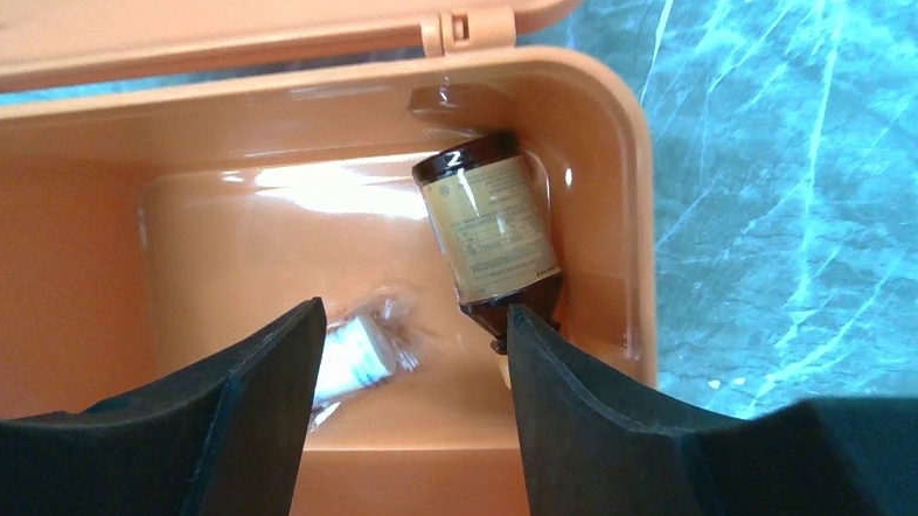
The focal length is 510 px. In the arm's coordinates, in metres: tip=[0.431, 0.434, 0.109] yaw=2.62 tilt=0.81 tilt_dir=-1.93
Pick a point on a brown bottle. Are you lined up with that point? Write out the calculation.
Brown bottle: pixel (472, 180)
Going straight down, the gripper lands at: (451, 275)
Offset right in the picture ≈ 0.013 m
Offset up in the picture ≈ 0.041 m
Picture right, in the arm's axes = (cos(yaw), sin(yaw)) = (cos(2.62), sin(2.62)) = (-0.867, 0.498)
Picture up, in the arm's axes = (-sin(yaw), cos(yaw)) = (-0.498, -0.867)
Move = offset right × picture right + offset up × picture up = 0.013 × (-0.867, 0.498) + 0.041 × (-0.498, -0.867) = (-0.032, -0.029) m
Goal = tip + move = (0.431, 0.434) + (-0.032, -0.029) = (0.399, 0.405) m
Length of the move = √((-0.032)² + (-0.029)²) = 0.043 m
Lined up (within 0.02 m)? 0.043 ≥ 0.02, so no
